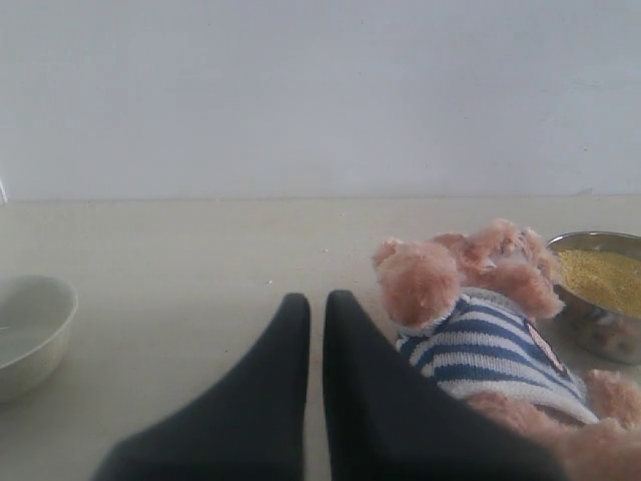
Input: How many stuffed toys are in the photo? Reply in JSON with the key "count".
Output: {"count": 1}
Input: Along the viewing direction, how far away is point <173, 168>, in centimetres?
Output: Approximately 73.3 centimeters.
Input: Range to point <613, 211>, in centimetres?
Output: Around 67.9 centimeters.
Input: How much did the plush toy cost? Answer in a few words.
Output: Can't tell from the photo.
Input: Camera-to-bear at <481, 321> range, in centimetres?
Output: Its depth is about 30.1 centimeters.
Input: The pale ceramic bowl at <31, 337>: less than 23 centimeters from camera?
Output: No
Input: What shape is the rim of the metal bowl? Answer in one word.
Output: Round
